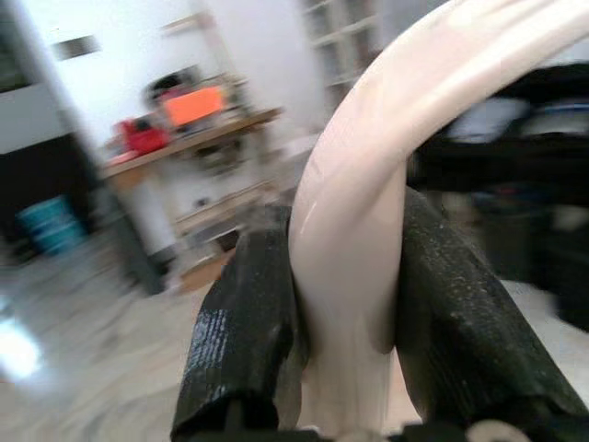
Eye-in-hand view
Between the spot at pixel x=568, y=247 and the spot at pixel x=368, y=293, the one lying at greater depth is the spot at pixel x=568, y=247.
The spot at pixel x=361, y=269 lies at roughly 6.2 centimeters from the camera.
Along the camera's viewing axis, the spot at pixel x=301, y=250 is 6.5 centimeters out.
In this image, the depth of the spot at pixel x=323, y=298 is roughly 6.7 centimeters.
